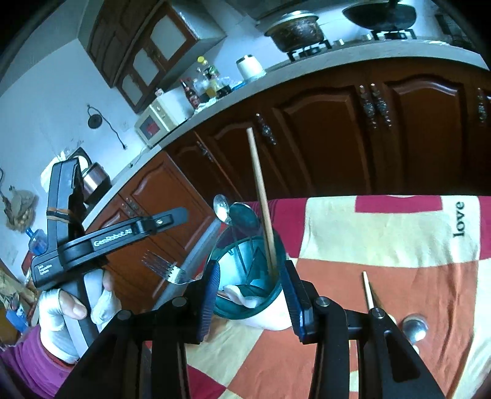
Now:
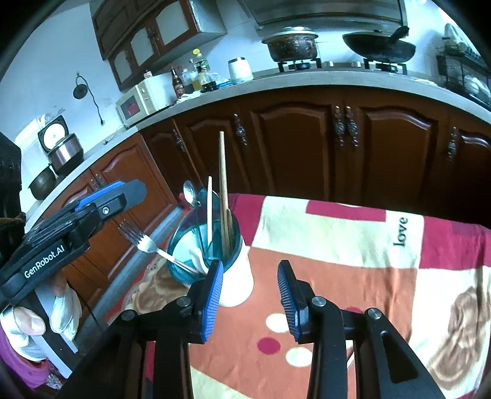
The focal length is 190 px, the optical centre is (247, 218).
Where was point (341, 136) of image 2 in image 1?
[372, 118]
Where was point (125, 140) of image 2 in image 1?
[150, 160]
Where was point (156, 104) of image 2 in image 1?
[174, 120]
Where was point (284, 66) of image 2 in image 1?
[294, 55]
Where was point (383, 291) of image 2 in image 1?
[446, 293]
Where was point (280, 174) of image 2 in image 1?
[317, 169]
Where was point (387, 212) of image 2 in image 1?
[442, 198]
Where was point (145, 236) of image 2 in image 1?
[175, 267]
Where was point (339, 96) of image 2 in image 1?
[360, 74]
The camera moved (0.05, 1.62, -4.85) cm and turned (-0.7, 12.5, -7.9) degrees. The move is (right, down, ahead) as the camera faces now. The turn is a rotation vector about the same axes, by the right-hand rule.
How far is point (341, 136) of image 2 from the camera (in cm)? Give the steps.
In image 1: (372, 118)
Lens distortion: too large to triangulate
Depth ≈ 55.0 cm
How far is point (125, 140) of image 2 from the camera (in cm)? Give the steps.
In image 1: (150, 160)
Lens distortion: too large to triangulate
Depth ≈ 94.5 cm
